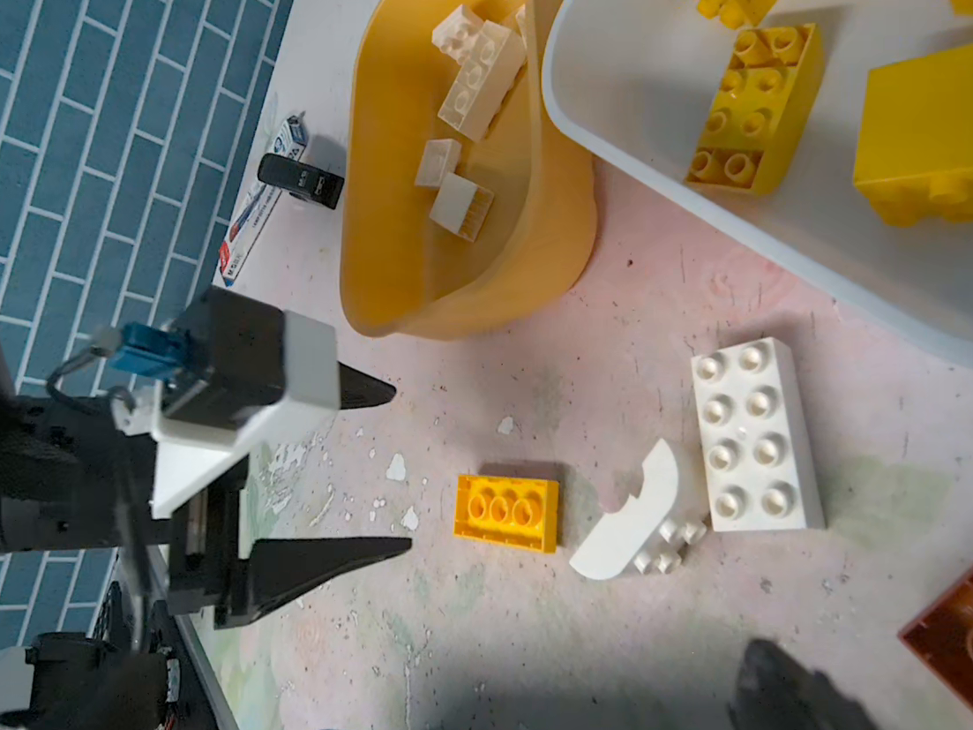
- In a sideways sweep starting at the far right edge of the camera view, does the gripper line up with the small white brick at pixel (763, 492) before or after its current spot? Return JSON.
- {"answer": "before"}
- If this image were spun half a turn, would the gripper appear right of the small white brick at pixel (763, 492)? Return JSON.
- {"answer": "yes"}
